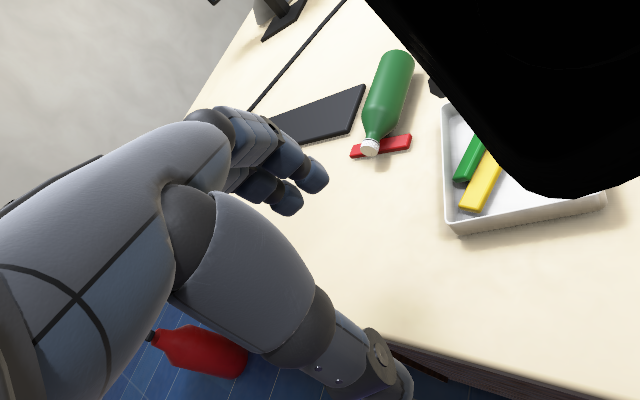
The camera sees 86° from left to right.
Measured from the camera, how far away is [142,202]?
0.204ft

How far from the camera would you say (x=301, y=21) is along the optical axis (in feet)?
4.467

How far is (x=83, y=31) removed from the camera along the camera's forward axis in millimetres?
2738

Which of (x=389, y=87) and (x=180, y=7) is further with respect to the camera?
(x=180, y=7)

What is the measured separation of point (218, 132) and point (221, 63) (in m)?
2.018

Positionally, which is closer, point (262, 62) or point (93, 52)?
point (262, 62)

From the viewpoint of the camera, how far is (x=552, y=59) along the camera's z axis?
0.023m

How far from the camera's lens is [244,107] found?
4.161ft

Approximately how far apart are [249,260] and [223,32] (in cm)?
410.4

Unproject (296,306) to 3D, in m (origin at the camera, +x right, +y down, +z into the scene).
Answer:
(-0.005, 0.025, 0.081)

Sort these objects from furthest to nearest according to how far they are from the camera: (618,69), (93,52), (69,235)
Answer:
1. (93,52)
2. (69,235)
3. (618,69)

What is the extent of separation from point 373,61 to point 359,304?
59.2 centimetres

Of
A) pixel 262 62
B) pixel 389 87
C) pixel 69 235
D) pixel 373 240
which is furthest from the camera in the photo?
pixel 262 62

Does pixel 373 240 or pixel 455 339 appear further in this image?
pixel 373 240

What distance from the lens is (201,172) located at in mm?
84

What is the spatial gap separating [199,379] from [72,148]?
1.973 meters

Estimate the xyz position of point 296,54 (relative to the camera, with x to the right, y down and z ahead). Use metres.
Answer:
(-0.080, -0.496, 1.174)

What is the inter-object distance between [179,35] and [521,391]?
3.687 meters

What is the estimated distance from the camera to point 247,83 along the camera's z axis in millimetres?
1399

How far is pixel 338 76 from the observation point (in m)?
0.907

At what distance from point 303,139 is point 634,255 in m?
0.631

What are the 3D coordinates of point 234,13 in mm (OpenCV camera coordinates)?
(-929, -2026, 3741)

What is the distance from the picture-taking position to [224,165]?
9.6 cm
